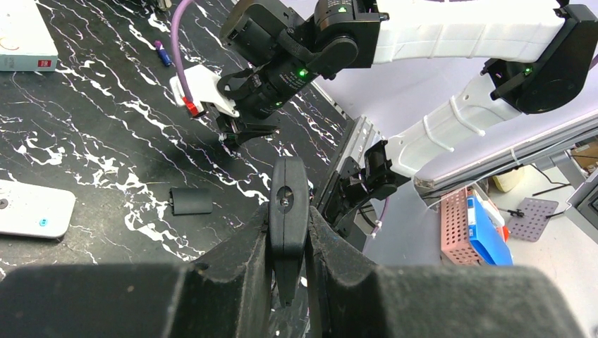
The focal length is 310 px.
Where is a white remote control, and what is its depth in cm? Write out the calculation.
Position in the image: (36, 207)
Opposite edges: (33, 236), (38, 186)
Apparent size = √((38 - 33)² + (236 - 186)²) = 50 px
Physical size ≈ 5.0 cm
Distance = focal length · physical size / apparent size = 310 · 5.0 / 50 = 31.0 cm
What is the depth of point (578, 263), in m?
2.059
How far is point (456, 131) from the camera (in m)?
0.440
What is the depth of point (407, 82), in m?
0.739
